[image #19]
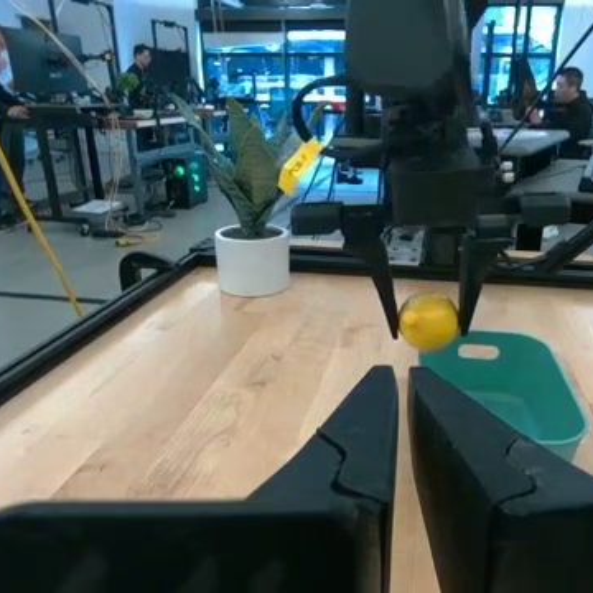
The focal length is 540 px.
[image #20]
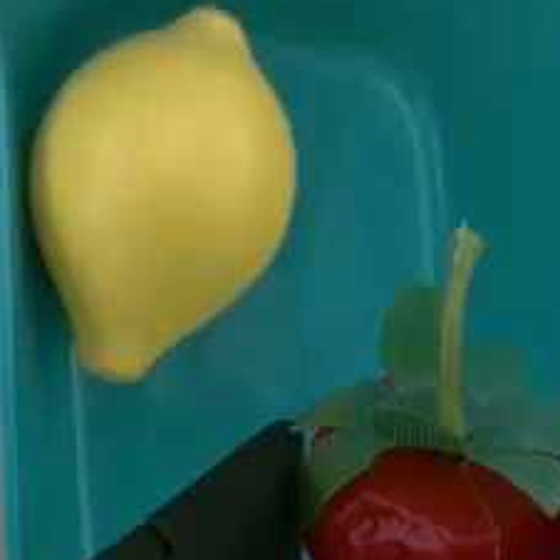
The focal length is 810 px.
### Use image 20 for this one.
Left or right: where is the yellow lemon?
Left

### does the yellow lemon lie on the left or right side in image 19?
Right

